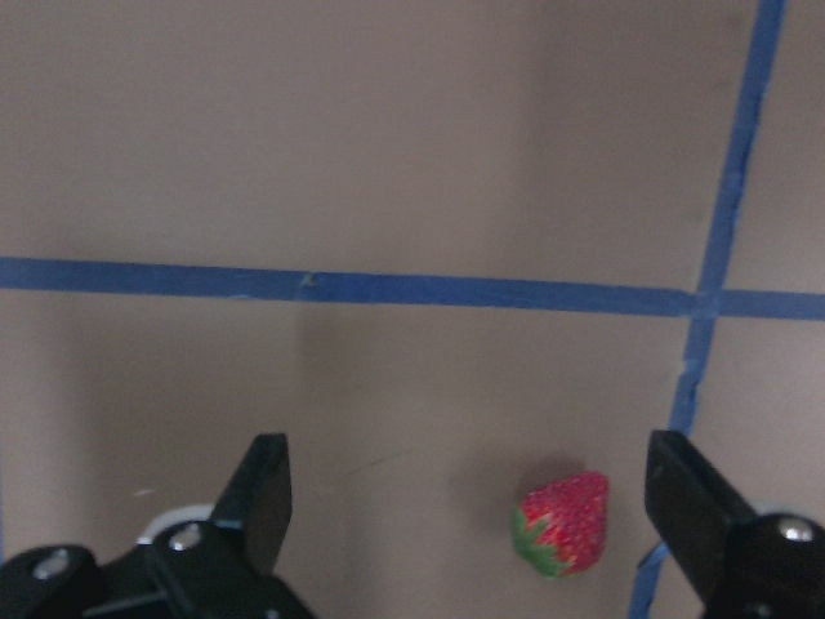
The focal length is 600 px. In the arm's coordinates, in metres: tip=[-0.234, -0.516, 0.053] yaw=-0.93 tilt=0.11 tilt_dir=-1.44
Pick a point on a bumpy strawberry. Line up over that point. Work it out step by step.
Bumpy strawberry: at (560, 521)
Where the gripper would land: (444, 378)
Offset right in the picture ~ 0.041 m
Offset up in the picture ~ -0.054 m
Picture right, in the arm's axes = (cos(yaw), sin(yaw)) = (cos(-0.93), sin(-0.93)) = (0.598, -0.802)
Picture up, in the arm's axes = (-sin(yaw), cos(yaw)) = (0.802, 0.598)
Move = offset right * picture right + offset up * picture up = 0.041 * (0.598, -0.802) + (-0.054) * (0.802, 0.598) = (-0.019, -0.065) m
Target = tip + move = (-0.234, -0.516) + (-0.019, -0.065) = (-0.253, -0.581) m
Length of the move = sqrt((-0.019)**2 + (-0.065)**2) = 0.068 m
Lined up already (within 0.02 m)? 0.068 >= 0.02, so no
